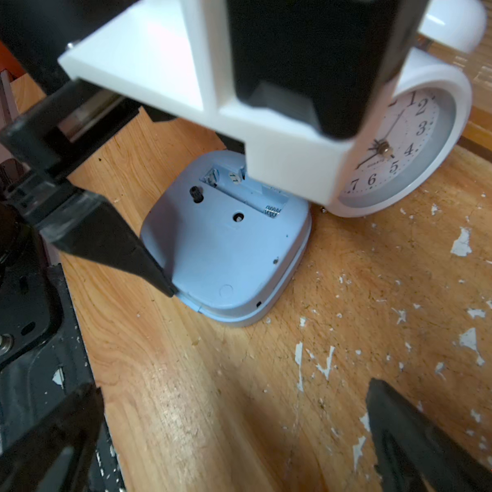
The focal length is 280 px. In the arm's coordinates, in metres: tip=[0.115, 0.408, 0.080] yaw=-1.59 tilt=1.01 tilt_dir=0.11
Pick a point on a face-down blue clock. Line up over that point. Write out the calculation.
Face-down blue clock: pixel (230, 256)
Where the gripper would land: (258, 403)
Offset right in the image ≈ -0.005 m
Offset up in the image ≈ 0.060 m
Image right, in the arm's axes = (cos(yaw), sin(yaw)) = (cos(-1.59), sin(-1.59)) = (-0.019, -1.000)
Image up, in the arm's axes = (-sin(yaw), cos(yaw)) = (1.000, -0.019)
Move = offset right × image right + offset up × image up = -0.005 × (-0.019, -1.000) + 0.060 × (1.000, -0.019) = (0.060, 0.004) m
Goal = tip + move = (0.115, 0.408) + (0.060, 0.004) = (0.175, 0.412) m
Distance to move = √(0.060² + 0.004²) = 0.060 m
Lined up already (within 0.02 m)? 0.060 ≥ 0.02, so no
